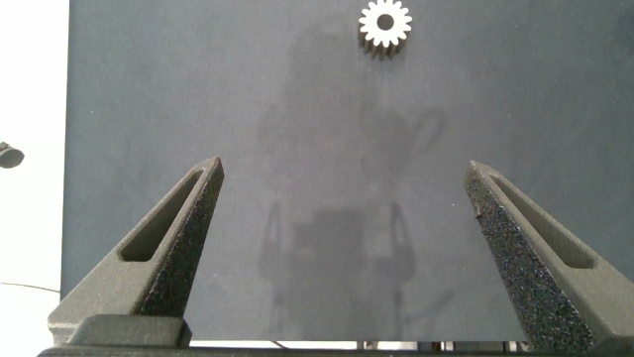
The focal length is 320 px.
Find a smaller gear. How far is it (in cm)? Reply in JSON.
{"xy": [383, 28], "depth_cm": 27.4}
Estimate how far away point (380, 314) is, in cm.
26.9
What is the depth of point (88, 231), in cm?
28.8
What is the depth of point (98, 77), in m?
0.30
